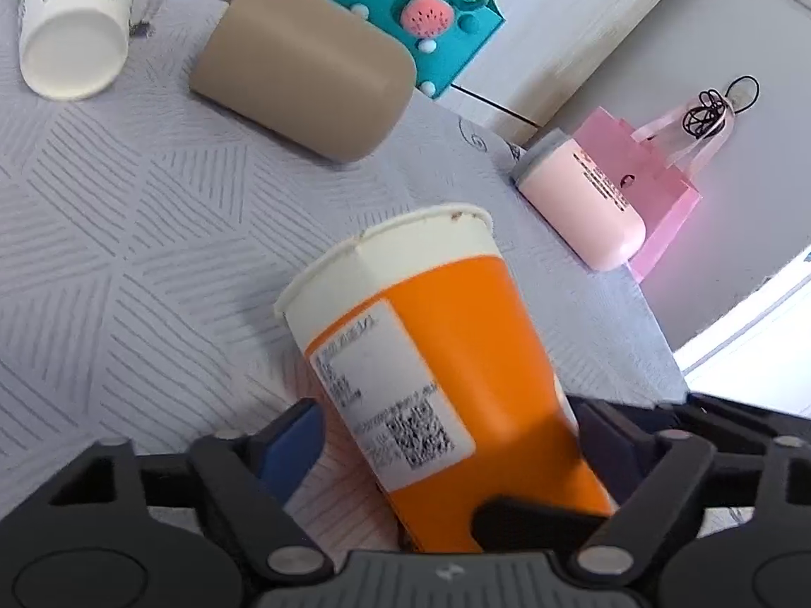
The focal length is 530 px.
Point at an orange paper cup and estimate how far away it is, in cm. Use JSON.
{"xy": [410, 322], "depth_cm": 14.3}
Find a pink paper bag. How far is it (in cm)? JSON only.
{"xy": [661, 191], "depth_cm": 86.1}
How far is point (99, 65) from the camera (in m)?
0.180
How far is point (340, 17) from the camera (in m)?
0.234
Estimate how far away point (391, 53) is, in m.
0.252
